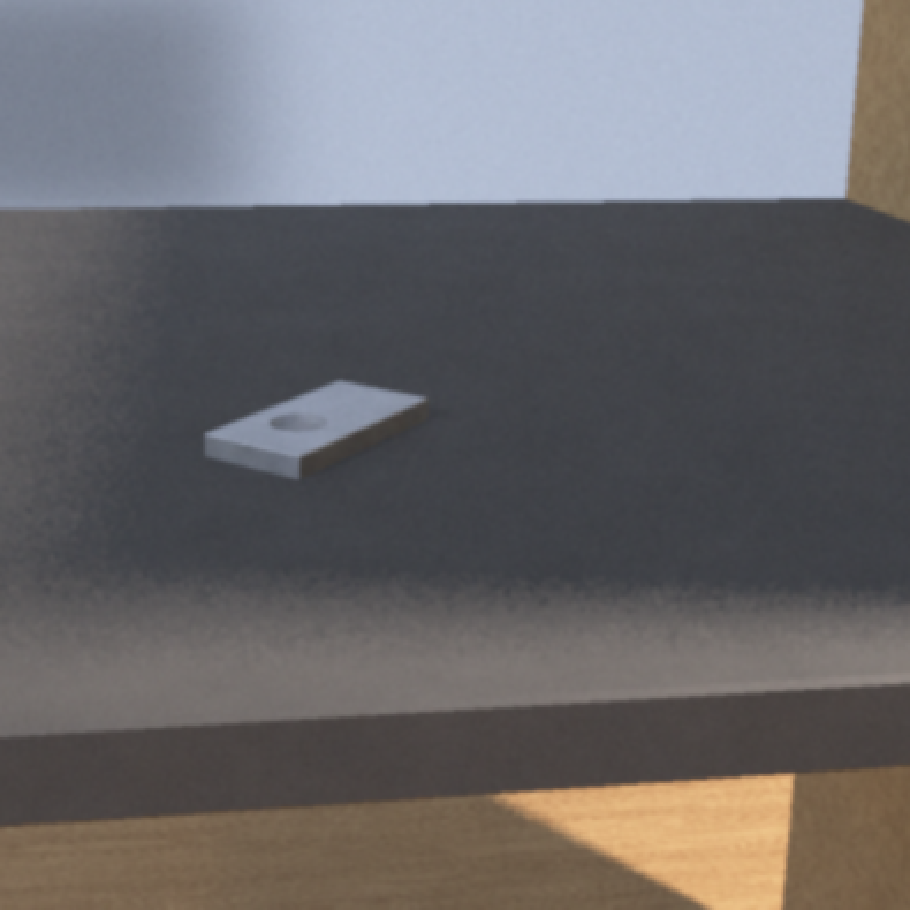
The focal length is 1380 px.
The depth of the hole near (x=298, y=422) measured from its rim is 0.4 centimetres.
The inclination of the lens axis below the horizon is 19 degrees.
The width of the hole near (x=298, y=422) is 2.4 centimetres.
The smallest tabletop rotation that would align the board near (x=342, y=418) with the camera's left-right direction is 58 degrees.
